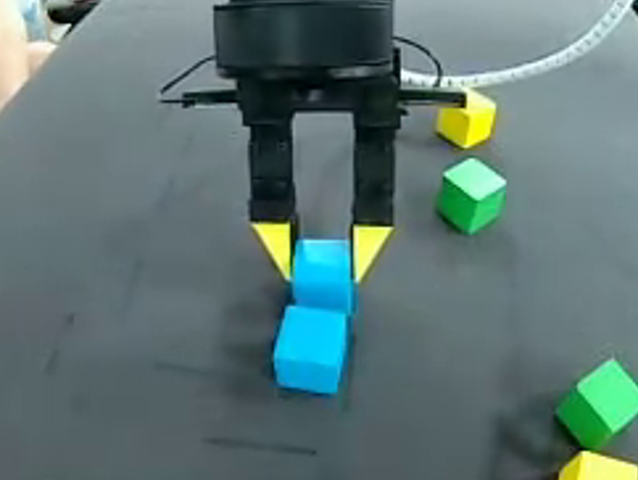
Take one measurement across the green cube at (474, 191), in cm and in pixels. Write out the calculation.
Physical size ≈ 4.3 cm
Edges: (449, 223), (492, 169)
Size in the image = √((492 - 449)² + (223 - 169)²) = 69 px
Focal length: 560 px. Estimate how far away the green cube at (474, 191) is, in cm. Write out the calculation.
Distance = focal length · physical size / size in the image = 560 · 4.3 / 69 = 34.9 cm
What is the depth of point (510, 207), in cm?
35.8
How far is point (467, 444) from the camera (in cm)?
26.1
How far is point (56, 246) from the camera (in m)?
0.331
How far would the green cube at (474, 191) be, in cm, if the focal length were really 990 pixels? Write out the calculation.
Distance = focal length · physical size / size in the image = 990 · 4.3 / 69 = 61.7 cm
